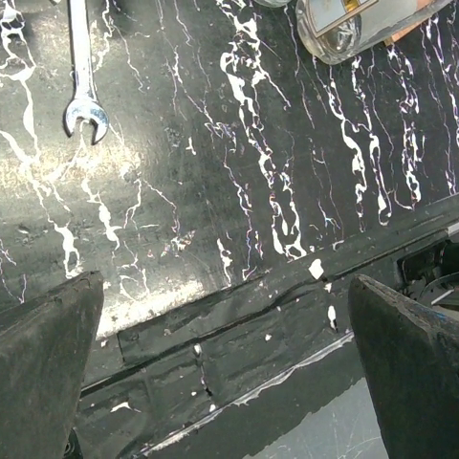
Would a person facing the camera need to reach to their left to get the wrench at <84, 109>?
A: yes
B: no
Answer: B: no
Which of the two gets the larger horizontal pixel coordinate, the labelled bottle at <343, 26> or the wrench at <84, 109>?
A: the labelled bottle
B: the wrench
Answer: A: the labelled bottle
If you stood in front of the camera looking at it, would the labelled bottle at <343, 26> be on your right?
A: no
B: yes
Answer: A: no
If the photo were a map with north at the top, would the wrench at <84, 109> be north of the labelled bottle at <343, 26>?
A: yes
B: no
Answer: B: no
